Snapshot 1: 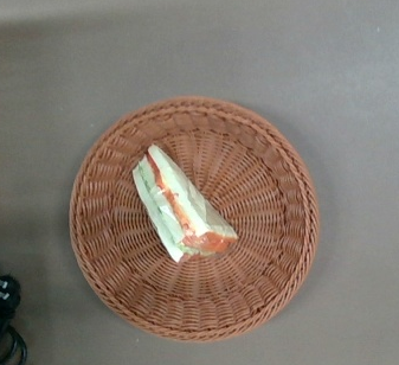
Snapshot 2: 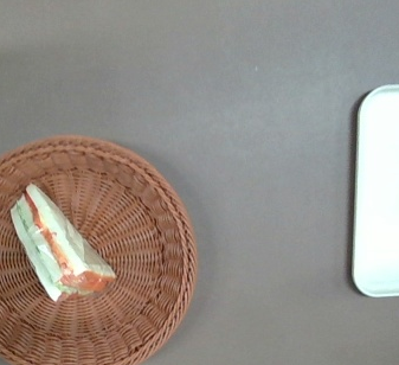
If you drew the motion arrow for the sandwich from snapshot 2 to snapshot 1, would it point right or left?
Right
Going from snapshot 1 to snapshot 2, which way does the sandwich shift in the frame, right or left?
Left
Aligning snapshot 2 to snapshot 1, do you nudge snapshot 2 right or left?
Right
